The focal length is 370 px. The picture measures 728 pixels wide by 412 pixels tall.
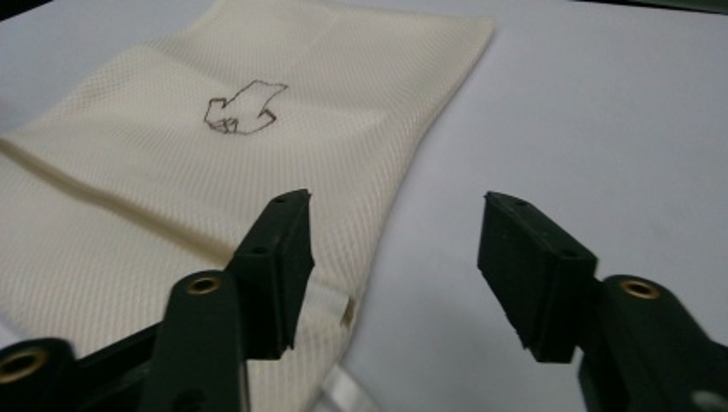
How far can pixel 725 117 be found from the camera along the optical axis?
0.783 feet

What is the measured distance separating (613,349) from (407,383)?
10.5 cm

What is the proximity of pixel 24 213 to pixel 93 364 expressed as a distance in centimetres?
22.5

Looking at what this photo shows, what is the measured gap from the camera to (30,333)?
0.17 metres

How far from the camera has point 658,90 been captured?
10.30 inches

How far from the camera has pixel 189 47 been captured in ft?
1.14

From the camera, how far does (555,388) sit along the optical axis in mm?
146

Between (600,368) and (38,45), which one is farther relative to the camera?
(38,45)

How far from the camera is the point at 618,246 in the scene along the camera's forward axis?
0.18m

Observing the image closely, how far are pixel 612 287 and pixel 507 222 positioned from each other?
2.7 centimetres

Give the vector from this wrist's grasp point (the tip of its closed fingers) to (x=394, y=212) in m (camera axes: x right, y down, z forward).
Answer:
(0.008, -0.003, 0.096)

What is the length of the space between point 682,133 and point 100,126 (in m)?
0.40

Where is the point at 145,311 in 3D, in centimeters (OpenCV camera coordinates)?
(-10.4, 5.0, 17.6)

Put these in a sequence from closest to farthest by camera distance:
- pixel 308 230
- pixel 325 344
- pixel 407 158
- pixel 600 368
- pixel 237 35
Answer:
pixel 600 368 → pixel 308 230 → pixel 325 344 → pixel 407 158 → pixel 237 35

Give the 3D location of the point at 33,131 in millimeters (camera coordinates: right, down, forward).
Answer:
(-248, -56, 279)

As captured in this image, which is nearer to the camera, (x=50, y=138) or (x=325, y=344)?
(x=325, y=344)

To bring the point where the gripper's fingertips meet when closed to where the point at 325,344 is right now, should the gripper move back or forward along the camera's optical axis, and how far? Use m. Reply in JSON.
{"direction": "forward", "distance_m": 0.044}

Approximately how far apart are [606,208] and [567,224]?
0.03 meters

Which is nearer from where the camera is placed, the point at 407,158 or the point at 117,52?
the point at 407,158

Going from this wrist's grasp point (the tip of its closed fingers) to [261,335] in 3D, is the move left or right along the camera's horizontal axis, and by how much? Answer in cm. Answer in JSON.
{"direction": "left", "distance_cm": 2.9}

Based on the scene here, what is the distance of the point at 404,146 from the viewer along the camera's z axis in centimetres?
23.7

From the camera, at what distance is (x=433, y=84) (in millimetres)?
277

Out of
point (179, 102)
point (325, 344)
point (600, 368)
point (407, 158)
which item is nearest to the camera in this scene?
point (600, 368)

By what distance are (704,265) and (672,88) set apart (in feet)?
0.50

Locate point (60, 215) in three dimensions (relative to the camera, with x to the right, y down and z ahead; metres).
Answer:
(-0.178, 0.006, 0.218)

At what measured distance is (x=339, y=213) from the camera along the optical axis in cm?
20.7

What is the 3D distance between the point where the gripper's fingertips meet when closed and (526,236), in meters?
0.04
